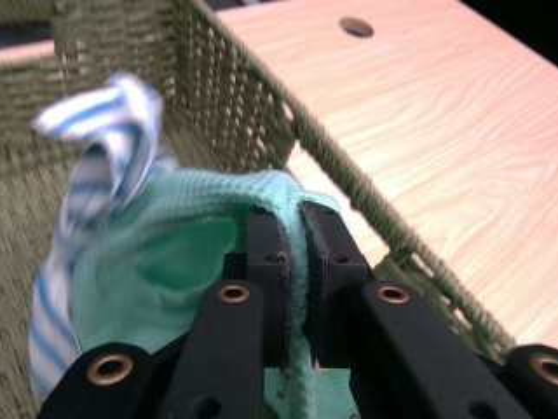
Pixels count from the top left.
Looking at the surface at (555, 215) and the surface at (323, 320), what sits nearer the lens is the surface at (323, 320).
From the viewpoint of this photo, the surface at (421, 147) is 15.6 inches away.
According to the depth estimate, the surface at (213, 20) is 9.3 inches from the camera.
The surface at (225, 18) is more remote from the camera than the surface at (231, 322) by 15.2 inches.
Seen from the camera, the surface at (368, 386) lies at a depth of 2.8 inches.
